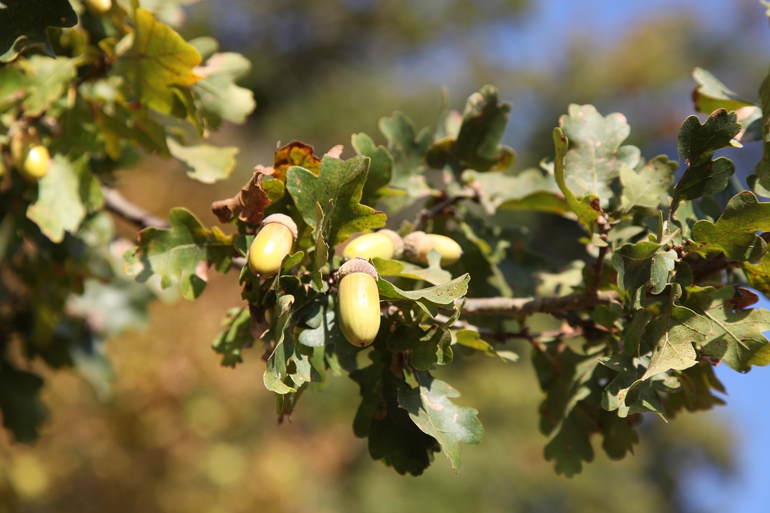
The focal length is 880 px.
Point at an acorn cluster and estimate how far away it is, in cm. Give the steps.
Position in the image: (354, 269)
Endpoints: (249, 257), (456, 260)
Size in pixels = √((456 − 249)² + (260 − 257)²) = 207 px
True size ≈ 6.4 cm
Depth = focal length × true size / size in pixels = 880 × 6.4 / 207 = 27.2 cm
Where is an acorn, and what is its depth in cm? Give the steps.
Position in the image: (358, 301)
Endpoints: (356, 257), (361, 346)
Size in pixels = √((361 − 356)² + (346 − 257)²) = 89 px
True size ≈ 2.7 cm
Depth = focal length × true size / size in pixels = 880 × 2.7 / 89 = 26.7 cm
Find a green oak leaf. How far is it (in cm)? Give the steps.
Position in the image: (566, 406)
Endpoints: (563, 350), (569, 474)
Size in pixels = √((569 − 563)² + (474 − 350)²) = 124 px
True size ≈ 4.8 cm
Depth = focal length × true size / size in pixels = 880 × 4.8 / 124 = 34.1 cm
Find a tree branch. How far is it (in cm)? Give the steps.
Position in the image: (536, 304)
Endpoints: (462, 309), (616, 298)
Size in pixels = √((616 − 462)² + (309 − 298)²) = 154 px
True size ≈ 5.5 cm
Depth = focal length × true size / size in pixels = 880 × 5.5 / 154 = 31.4 cm
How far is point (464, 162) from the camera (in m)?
0.367
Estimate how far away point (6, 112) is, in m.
0.350
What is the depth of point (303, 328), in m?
0.280
